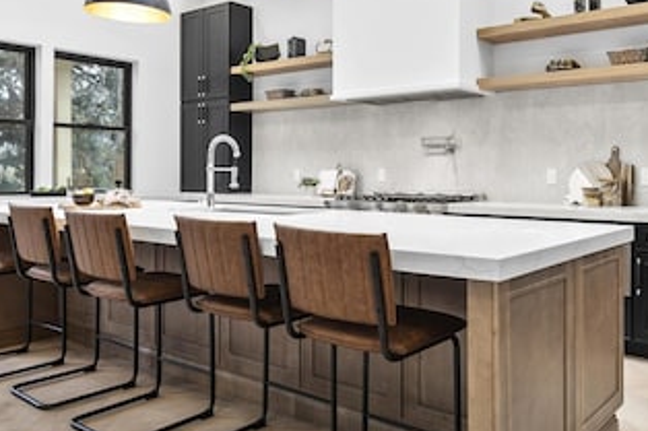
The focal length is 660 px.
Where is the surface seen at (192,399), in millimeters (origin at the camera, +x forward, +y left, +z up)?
(3310, 601, -867)

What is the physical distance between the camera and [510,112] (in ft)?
16.1

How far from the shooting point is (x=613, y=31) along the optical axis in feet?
14.2

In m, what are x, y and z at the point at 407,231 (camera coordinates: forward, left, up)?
(2.34, -0.31, -0.06)

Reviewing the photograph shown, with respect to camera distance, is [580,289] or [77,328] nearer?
[580,289]

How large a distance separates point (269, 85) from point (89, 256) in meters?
4.09

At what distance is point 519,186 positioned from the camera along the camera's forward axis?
16.0 feet

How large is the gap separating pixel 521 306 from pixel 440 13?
333 centimetres

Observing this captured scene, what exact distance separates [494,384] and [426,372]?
714 millimetres

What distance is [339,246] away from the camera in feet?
6.24

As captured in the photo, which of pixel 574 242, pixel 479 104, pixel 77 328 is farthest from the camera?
pixel 479 104

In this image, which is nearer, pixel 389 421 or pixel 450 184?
pixel 389 421

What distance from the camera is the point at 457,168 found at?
17.2ft

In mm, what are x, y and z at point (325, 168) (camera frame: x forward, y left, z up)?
(6297, -36, 458)

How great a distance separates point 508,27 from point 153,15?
240 cm

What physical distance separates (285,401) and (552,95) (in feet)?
9.84

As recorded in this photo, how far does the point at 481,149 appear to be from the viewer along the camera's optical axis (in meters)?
5.09

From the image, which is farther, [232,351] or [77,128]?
[77,128]

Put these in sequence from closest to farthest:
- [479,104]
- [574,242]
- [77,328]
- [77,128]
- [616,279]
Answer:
1. [574,242]
2. [616,279]
3. [77,328]
4. [479,104]
5. [77,128]

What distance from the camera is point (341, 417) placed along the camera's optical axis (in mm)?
2791

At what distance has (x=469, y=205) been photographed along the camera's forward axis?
4.55 meters

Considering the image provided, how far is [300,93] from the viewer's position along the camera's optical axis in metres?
6.35

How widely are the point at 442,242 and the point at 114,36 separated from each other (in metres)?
5.61
